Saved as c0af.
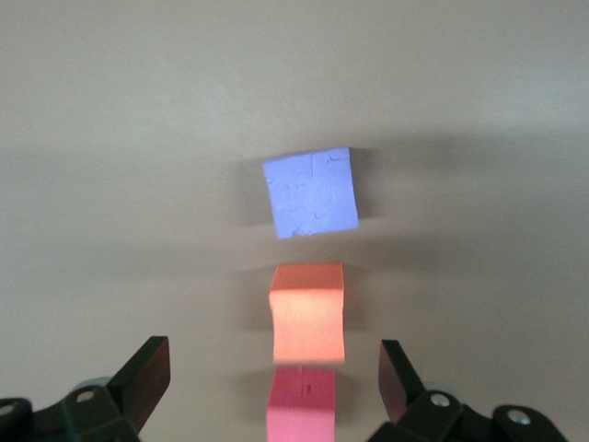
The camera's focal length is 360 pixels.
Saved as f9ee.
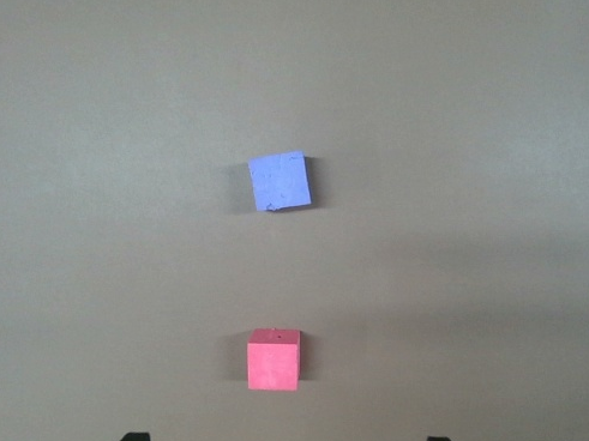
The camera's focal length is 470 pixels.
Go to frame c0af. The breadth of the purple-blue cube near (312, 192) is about 6cm.
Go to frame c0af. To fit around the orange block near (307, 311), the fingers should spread 6cm.
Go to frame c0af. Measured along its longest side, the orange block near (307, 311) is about 9cm.
